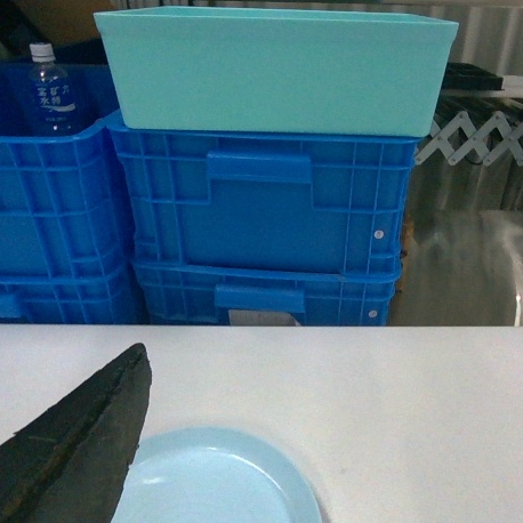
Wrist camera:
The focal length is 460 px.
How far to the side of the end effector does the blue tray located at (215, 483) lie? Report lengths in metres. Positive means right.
-0.074
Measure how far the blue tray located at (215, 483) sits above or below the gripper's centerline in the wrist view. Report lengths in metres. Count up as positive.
-0.250
